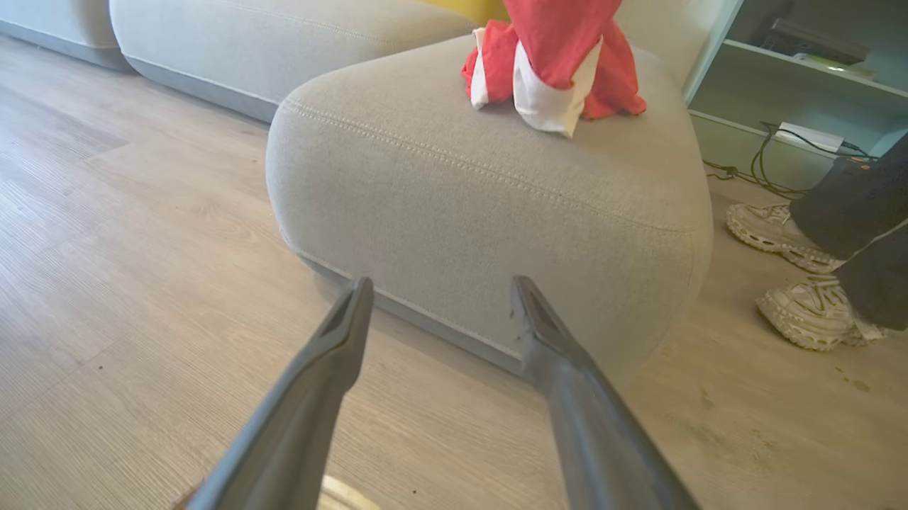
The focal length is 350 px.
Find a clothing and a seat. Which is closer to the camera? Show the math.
Clothing: at (560, 64), depth: about 31.4 cm
Seat: at (461, 191), depth: about 37.5 cm
Depths: 31.4 < 37.5
Closer: clothing
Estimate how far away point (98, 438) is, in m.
0.42
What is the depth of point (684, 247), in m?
0.33
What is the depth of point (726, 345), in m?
0.68
